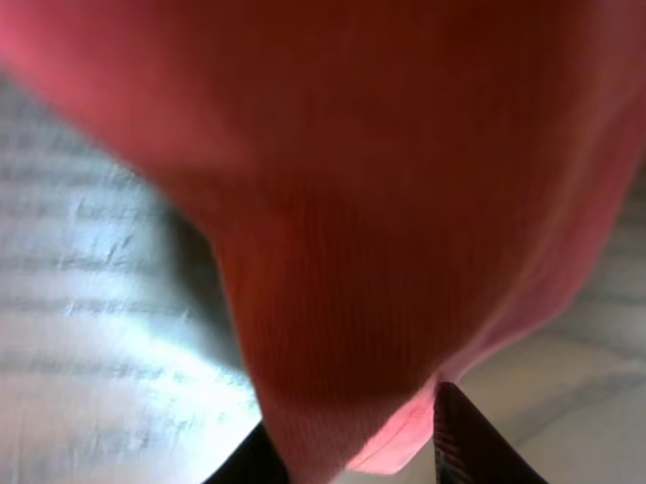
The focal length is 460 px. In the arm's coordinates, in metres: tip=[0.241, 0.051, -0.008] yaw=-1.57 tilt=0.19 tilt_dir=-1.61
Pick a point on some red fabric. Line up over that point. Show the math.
Red fabric: at (393, 144)
Where the gripper would land: (362, 397)
Offset right in the image ≈ 0.004 m
Offset up in the image ≈ 0.056 m
Image right, in the arm's axes = (cos(yaw), sin(yaw)) = (cos(-1.57), sin(-1.57)) = (0.001, -1.000)
Image up, in the arm's axes = (-sin(yaw), cos(yaw)) = (1.000, 0.001)
Move = offset right × image right + offset up × image up = 0.004 × (0.001, -1.000) + 0.056 × (1.000, 0.001) = (0.056, -0.004) m
Target = tip + move = (0.241, 0.051) + (0.056, -0.004) = (0.297, 0.047) m
Length of the move = √(0.056² + (-0.004)²) = 0.056 m
Already lined up (within 0.02 m)? 0.056 ≥ 0.02, so no
